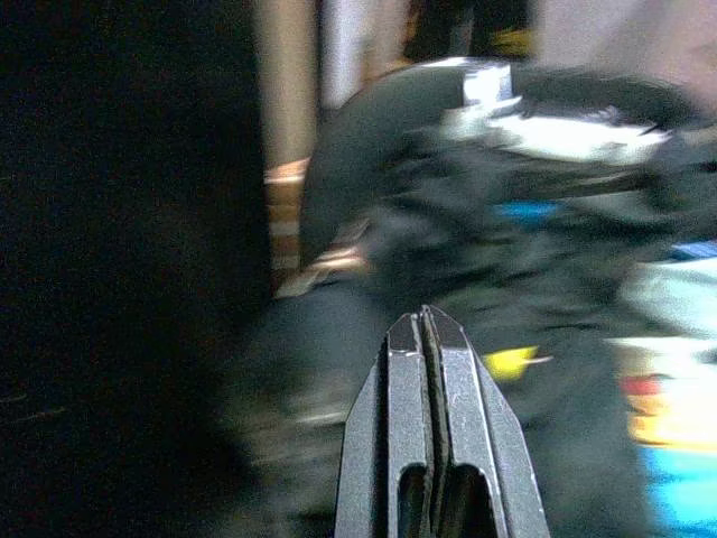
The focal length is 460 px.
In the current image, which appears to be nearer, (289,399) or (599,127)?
(289,399)

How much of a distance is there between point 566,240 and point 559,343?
2.87 inches

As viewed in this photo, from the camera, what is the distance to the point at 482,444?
7.0cm

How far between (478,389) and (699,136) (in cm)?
32.5

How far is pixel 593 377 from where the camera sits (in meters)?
0.258

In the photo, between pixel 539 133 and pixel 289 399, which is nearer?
pixel 289 399

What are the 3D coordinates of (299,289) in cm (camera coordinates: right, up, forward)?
(-3.1, -1.0, 23.5)

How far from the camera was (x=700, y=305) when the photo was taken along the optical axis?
0.274m

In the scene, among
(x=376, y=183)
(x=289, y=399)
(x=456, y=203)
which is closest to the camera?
(x=289, y=399)

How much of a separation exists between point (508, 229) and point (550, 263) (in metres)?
0.043

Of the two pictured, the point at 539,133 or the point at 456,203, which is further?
the point at 539,133

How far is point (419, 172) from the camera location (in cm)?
29.9

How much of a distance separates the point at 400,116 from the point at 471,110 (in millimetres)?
55

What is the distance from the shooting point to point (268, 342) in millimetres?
213

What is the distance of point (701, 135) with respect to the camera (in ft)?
0.988

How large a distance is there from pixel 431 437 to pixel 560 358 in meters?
0.228

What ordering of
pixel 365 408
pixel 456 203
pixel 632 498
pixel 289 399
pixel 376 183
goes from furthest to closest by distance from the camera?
pixel 376 183 > pixel 456 203 > pixel 632 498 > pixel 289 399 > pixel 365 408

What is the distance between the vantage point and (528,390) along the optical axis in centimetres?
26.0

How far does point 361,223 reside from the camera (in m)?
0.293

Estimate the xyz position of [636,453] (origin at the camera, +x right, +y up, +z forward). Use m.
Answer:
(0.142, -0.094, 0.228)

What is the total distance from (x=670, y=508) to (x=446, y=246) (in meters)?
0.171

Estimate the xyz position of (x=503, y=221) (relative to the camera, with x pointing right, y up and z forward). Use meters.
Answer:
(0.094, 0.032, 0.293)

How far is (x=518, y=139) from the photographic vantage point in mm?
326
